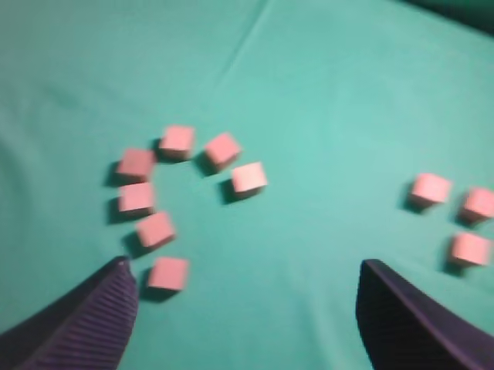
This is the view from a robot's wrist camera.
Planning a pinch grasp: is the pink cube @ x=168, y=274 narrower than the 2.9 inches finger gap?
yep
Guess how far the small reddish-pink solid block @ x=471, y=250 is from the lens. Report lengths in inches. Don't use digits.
sixteen inches
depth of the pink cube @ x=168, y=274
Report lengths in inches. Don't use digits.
fifteen inches
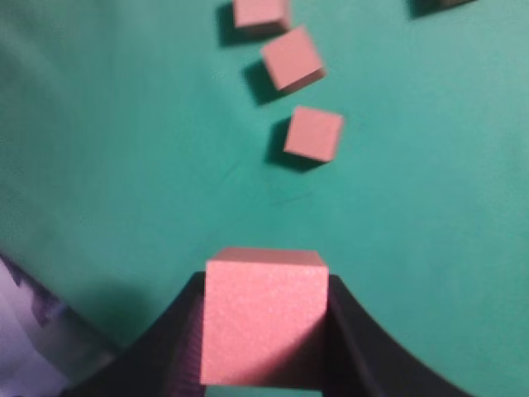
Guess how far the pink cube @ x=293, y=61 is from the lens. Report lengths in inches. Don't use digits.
ten inches
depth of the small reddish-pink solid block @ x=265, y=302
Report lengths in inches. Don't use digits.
four inches
